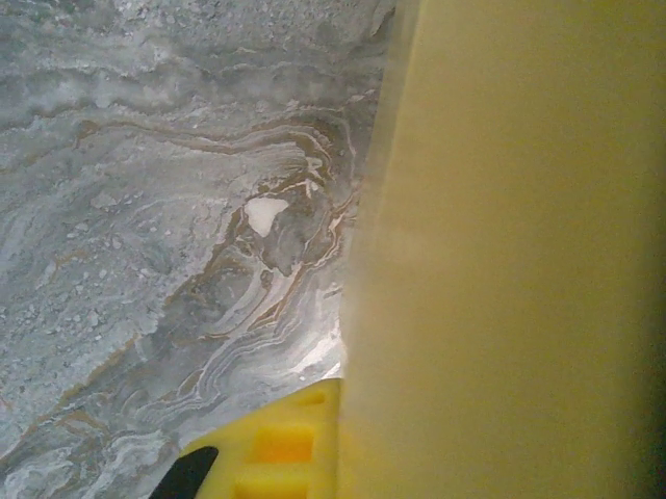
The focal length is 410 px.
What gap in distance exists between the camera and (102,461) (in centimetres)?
20.1

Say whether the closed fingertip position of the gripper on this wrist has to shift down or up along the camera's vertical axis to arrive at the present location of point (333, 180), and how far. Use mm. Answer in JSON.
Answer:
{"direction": "up", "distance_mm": 72}

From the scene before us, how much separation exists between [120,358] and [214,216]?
0.08m

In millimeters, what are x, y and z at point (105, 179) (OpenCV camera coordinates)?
(-111, -34, 193)

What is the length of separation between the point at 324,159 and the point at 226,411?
141 mm

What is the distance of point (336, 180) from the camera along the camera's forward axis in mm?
215

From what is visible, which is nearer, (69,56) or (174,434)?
(69,56)

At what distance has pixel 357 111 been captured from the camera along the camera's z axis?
214 millimetres

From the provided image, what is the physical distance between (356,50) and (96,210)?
0.501 feet

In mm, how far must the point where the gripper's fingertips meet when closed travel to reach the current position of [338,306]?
126

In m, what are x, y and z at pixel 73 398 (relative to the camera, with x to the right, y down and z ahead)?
(-0.129, 0.073, 0.197)

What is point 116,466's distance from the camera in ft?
0.67

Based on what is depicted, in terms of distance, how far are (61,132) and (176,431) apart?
0.16 m

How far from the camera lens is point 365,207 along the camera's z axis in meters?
0.22

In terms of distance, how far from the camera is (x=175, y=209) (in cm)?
20.1

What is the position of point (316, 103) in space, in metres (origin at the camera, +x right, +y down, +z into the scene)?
(-0.011, -0.076, 0.210)

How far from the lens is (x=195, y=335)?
206 millimetres

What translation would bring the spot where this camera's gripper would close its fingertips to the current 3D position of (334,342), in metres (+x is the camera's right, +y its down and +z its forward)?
(-0.003, 0.015, 0.127)

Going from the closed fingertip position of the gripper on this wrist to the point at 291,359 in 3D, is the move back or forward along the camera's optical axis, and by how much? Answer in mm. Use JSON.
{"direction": "forward", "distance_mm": 124}

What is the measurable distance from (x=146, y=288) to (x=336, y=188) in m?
0.11

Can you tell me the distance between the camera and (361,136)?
0.708ft

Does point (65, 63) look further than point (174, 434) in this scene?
No

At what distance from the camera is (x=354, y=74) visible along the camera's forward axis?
0.698 feet

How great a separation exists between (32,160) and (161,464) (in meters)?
0.16
